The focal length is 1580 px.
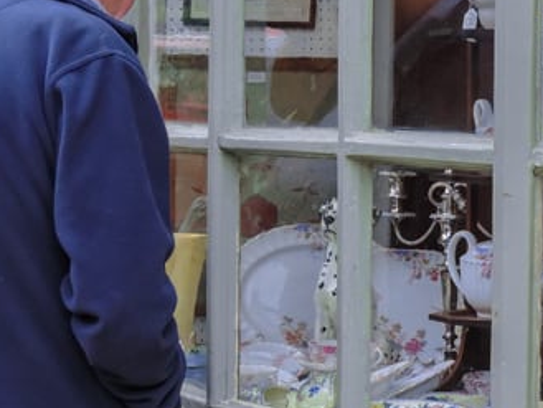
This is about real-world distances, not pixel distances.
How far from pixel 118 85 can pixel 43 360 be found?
15.7 inches

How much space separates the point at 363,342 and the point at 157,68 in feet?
2.77

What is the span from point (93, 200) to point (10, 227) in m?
0.13

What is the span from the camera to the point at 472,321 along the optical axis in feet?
8.34

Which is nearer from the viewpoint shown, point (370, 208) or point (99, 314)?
point (99, 314)

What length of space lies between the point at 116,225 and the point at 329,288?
0.77m

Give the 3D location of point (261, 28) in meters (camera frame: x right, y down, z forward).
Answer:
(-0.02, -0.32, 2.87)

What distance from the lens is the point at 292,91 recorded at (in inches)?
111

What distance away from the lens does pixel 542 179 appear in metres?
2.30

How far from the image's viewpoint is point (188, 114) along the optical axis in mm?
3048

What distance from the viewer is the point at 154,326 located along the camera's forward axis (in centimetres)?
217

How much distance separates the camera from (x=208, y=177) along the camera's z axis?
9.58 feet

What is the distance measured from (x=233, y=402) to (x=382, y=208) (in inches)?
20.7

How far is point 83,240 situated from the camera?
2.12 meters

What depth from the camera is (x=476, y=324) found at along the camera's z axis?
2528mm

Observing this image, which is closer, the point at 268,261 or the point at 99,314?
the point at 99,314

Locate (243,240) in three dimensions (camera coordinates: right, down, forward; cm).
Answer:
(-5, 7, 289)

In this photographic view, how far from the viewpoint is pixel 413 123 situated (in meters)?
2.55

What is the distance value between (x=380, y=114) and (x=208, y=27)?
0.52 m

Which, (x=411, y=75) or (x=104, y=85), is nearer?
(x=104, y=85)

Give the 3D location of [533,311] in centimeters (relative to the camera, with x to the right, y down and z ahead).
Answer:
(38, 16, 230)
